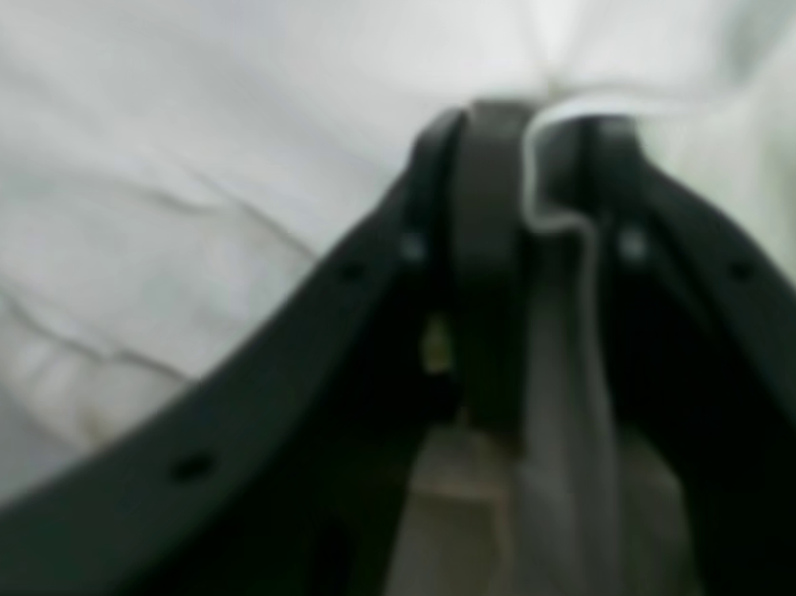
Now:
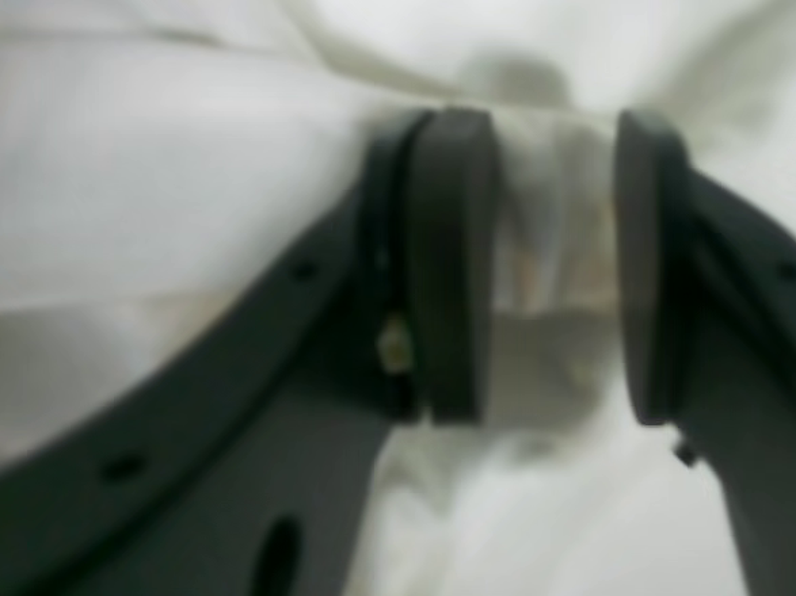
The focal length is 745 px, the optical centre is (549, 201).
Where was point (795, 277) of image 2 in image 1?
on the gripper
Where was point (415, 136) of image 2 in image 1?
on the gripper
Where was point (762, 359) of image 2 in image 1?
on the gripper
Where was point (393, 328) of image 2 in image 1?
on the gripper
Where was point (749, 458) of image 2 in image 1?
on the gripper
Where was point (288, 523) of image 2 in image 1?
on the gripper
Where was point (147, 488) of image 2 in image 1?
on the gripper
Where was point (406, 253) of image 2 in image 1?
on the gripper
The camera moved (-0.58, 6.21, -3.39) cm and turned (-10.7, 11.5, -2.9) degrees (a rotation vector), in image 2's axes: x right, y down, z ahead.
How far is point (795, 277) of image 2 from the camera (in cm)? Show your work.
In image 1: it moves with the camera, so can't triangulate
Depth: about 8.2 cm
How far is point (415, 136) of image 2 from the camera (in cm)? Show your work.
In image 1: it moves with the camera, so can't triangulate
Depth: about 10.1 cm
